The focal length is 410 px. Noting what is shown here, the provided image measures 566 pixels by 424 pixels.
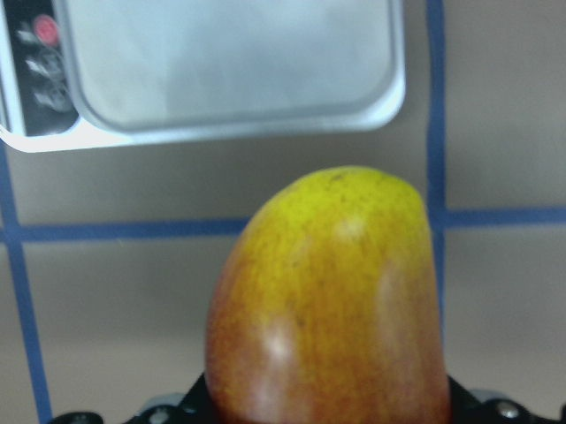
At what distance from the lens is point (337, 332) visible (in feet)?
0.336

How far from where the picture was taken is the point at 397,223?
114 millimetres

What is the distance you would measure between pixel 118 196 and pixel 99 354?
0.323 feet

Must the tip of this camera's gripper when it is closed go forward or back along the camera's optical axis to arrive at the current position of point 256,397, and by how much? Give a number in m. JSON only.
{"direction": "back", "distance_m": 0.056}

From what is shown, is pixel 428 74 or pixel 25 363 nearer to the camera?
pixel 428 74

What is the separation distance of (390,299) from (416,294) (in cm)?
1.1

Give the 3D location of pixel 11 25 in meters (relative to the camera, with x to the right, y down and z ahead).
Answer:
(-0.138, -0.095, 0.204)

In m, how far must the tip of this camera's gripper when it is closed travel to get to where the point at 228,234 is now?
0.095

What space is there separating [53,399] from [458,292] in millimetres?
253

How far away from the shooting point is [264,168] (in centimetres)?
22.3

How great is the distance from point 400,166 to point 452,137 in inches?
1.20

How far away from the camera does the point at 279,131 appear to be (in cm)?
21.5

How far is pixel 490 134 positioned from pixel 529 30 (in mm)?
53

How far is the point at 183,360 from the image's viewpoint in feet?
0.806

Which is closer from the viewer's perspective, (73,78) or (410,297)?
(410,297)

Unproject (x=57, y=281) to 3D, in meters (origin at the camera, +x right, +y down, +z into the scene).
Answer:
(-0.135, 0.040, 0.242)

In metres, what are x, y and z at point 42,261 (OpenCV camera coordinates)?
(-0.143, 0.028, 0.240)

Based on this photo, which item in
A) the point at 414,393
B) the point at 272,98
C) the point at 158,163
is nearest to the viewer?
the point at 414,393

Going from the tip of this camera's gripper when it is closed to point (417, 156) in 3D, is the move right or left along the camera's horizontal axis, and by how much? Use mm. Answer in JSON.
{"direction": "right", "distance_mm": 58}

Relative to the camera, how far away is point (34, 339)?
0.249m

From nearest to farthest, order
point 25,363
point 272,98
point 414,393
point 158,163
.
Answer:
point 414,393 < point 272,98 < point 158,163 < point 25,363

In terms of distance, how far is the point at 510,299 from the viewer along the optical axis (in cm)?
23.0

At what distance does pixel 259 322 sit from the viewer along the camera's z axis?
0.106 m

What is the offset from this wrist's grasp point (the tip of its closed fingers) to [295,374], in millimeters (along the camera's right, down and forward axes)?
(-10, -18, -59)

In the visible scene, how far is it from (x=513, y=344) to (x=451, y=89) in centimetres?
14.8

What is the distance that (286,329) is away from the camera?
103 mm

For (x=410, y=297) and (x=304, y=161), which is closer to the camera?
(x=410, y=297)
